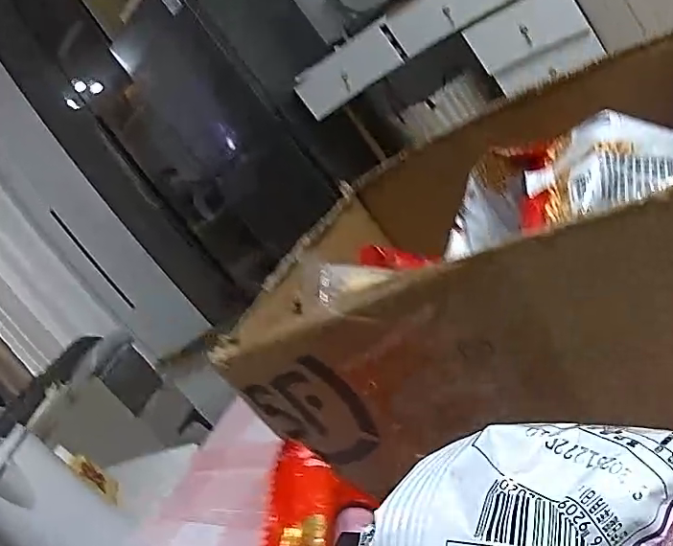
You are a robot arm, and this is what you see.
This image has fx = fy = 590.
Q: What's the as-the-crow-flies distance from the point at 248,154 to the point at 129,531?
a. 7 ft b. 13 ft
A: a. 7 ft
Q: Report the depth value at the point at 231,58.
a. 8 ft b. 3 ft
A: a. 8 ft
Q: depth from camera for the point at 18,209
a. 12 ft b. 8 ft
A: a. 12 ft
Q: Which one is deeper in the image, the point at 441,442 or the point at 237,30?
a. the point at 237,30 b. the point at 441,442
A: a. the point at 237,30
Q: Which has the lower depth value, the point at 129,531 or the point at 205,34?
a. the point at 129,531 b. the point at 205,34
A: a. the point at 129,531
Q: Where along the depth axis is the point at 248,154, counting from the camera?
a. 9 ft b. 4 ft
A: a. 9 ft
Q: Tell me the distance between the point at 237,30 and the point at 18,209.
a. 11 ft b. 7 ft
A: b. 7 ft
